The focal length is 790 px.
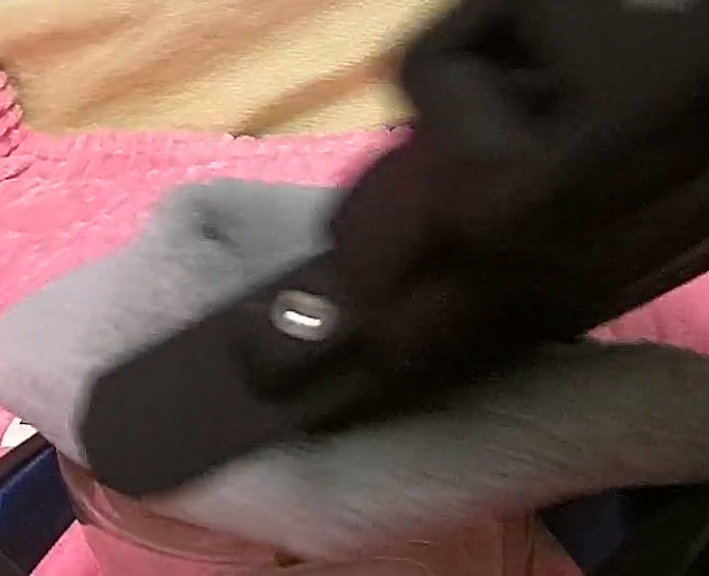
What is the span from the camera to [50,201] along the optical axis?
0.537 metres

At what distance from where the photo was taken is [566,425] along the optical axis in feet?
0.318

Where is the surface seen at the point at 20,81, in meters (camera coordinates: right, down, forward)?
(-0.294, -0.181, 0.642)

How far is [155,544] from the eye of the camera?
11.2 cm

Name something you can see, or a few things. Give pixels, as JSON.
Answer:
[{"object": "clear container", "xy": [204, 527]}]

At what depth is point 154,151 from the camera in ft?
2.008

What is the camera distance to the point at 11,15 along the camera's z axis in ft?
1.998

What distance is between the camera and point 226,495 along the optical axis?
0.101 meters

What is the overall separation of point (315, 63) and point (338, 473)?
1.739ft

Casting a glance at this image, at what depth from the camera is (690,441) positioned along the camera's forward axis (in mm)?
94

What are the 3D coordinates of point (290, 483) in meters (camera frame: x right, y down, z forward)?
(-0.008, 0.025, 0.100)

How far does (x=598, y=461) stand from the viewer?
0.313 ft
